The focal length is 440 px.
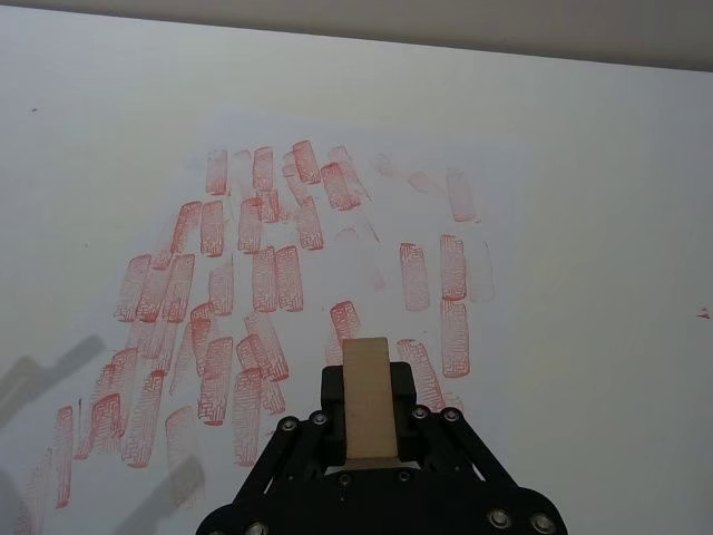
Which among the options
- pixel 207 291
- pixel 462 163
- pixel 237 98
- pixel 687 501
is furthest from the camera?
pixel 237 98

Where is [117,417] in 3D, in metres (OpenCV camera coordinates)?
(-0.099, 0.062, 0.180)

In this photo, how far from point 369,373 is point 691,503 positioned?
122 millimetres

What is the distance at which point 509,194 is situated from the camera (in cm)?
22.1

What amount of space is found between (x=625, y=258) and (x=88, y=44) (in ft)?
1.197

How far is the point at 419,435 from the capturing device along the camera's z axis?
142 millimetres

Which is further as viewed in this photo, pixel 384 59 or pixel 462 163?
pixel 384 59

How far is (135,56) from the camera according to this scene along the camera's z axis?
296 mm

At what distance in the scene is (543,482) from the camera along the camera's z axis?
16.0 centimetres

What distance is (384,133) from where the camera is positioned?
24.6 cm

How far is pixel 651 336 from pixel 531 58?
0.180m

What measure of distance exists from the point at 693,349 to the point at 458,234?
108mm

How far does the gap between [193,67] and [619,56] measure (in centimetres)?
28.7

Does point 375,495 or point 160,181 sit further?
point 160,181

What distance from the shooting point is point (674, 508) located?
0.501 ft

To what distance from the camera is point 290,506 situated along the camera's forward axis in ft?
0.338

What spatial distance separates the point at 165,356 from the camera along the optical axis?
0.192 m

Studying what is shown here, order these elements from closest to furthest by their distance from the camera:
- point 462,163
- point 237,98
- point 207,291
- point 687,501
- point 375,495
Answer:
point 375,495, point 687,501, point 207,291, point 462,163, point 237,98

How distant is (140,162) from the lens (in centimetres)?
24.8

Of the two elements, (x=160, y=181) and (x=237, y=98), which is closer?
(x=160, y=181)

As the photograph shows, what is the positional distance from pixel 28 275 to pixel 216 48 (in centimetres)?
18.4

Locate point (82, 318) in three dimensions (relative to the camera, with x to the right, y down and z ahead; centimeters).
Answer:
(-12.9, 2.4, 20.4)

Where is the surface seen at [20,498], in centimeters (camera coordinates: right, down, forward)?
(-12.8, 8.8, 16.5)
